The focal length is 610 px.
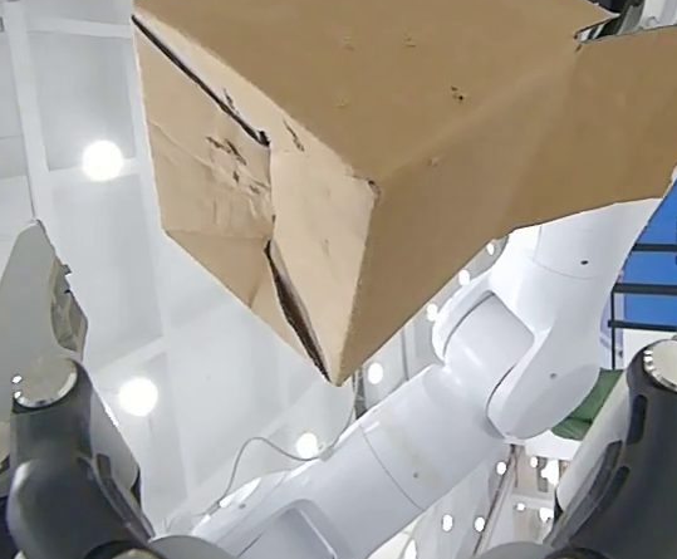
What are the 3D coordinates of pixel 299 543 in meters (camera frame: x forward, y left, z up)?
(0.477, 0.032, -0.194)

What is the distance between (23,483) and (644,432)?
0.252 ft

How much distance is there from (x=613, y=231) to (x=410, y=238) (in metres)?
0.277

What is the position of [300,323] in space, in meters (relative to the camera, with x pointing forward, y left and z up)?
(0.170, 0.012, -0.012)

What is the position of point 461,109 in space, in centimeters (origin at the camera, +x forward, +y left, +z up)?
(11.9, -2.3, 3.3)

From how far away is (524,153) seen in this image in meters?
0.146

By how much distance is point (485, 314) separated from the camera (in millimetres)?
445

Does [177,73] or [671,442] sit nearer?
[671,442]

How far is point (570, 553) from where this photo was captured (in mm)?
65

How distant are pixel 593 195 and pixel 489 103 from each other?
0.248 ft

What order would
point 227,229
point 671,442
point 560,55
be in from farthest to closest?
point 227,229 → point 560,55 → point 671,442

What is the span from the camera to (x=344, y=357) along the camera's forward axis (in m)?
0.161

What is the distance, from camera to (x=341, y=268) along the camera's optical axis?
0.449 ft

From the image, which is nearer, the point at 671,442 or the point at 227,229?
the point at 671,442

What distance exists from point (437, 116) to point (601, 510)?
7.5cm

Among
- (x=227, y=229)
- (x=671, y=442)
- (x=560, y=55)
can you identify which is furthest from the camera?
(x=227, y=229)

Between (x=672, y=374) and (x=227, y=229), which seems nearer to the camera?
(x=672, y=374)

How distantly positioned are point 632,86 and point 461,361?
318mm

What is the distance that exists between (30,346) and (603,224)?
334 millimetres

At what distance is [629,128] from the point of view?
0.166 meters

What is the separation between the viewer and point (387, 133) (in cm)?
11.4

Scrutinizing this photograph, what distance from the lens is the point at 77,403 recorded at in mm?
90

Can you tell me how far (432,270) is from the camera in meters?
0.152
